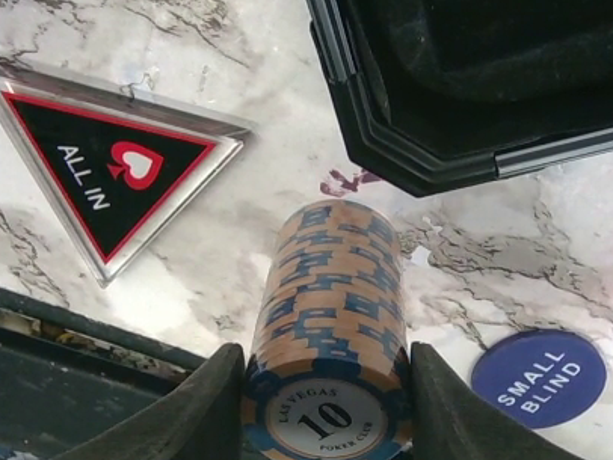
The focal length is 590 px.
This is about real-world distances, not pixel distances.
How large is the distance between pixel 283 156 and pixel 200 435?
93mm

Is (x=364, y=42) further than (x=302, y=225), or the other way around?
(x=302, y=225)

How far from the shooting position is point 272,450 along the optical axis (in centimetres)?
13.6

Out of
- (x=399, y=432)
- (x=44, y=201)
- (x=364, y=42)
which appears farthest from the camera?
(x=44, y=201)

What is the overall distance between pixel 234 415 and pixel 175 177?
75mm

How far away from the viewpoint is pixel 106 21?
6.27 inches

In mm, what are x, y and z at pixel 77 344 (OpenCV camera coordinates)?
(-86, 43, 227)

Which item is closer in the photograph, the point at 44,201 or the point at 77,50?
the point at 77,50

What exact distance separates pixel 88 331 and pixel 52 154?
0.247 feet

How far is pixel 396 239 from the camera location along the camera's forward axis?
0.18m

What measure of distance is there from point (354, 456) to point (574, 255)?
0.10 meters

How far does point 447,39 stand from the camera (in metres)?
0.12

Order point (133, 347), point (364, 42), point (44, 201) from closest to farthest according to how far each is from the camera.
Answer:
point (364, 42)
point (44, 201)
point (133, 347)

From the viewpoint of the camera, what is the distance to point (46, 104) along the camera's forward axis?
0.17 m

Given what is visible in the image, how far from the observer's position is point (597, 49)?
0.11 metres

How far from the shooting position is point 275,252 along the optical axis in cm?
17.7

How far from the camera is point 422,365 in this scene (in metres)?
0.12

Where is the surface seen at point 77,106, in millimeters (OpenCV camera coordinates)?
(-61, -33, 166)

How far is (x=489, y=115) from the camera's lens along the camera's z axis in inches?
4.62

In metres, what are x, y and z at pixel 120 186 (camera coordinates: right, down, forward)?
(-0.053, -0.012, 0.176)

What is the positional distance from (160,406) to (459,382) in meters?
0.06

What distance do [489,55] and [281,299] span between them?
73mm

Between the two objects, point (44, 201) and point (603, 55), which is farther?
point (44, 201)
